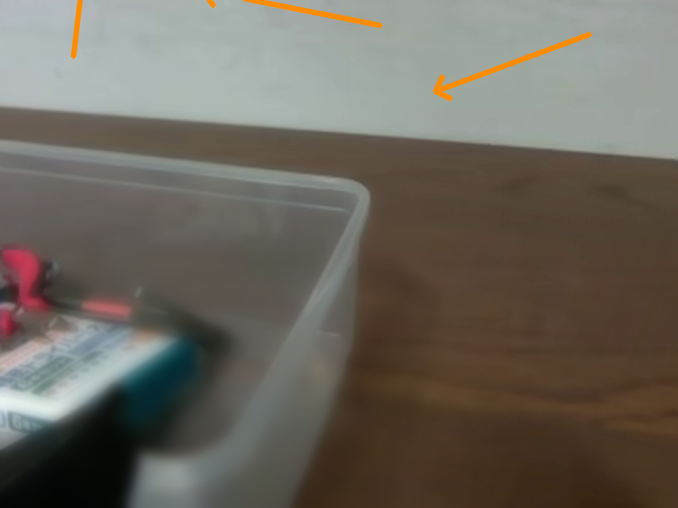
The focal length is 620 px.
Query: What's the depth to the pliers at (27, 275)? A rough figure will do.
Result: 15 inches
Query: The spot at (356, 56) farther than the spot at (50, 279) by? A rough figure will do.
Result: 7 inches
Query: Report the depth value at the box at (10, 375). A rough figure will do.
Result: 12 inches
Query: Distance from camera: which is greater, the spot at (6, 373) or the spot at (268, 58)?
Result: the spot at (268, 58)
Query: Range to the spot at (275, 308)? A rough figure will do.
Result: 15 inches
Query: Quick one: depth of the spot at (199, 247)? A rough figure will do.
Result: 14 inches
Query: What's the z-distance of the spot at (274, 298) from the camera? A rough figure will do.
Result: 15 inches
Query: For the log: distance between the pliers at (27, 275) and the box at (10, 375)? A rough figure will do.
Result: 3 inches
